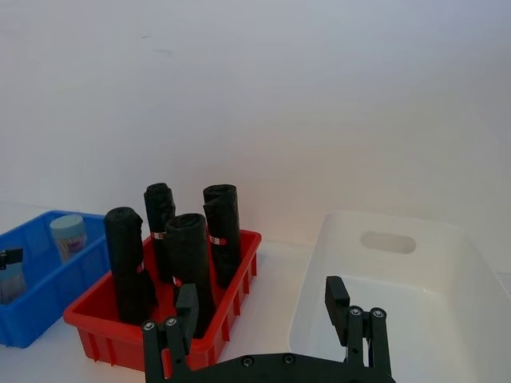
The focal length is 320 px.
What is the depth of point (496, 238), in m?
0.51
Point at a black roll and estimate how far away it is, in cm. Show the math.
Location: (136, 294)
Edge pixels: (111, 269), (142, 263)
Size in the image = √((142 − 111)² + (269 − 263)²) = 32 px
True size ≈ 3.7 cm
Distance from the camera = focal length × true size / size in the image = 320 × 3.7 / 32 = 37.0 cm
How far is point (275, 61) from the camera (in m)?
0.50
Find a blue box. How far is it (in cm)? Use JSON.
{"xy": [56, 283], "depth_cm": 42.1}
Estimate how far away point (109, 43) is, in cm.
56.7
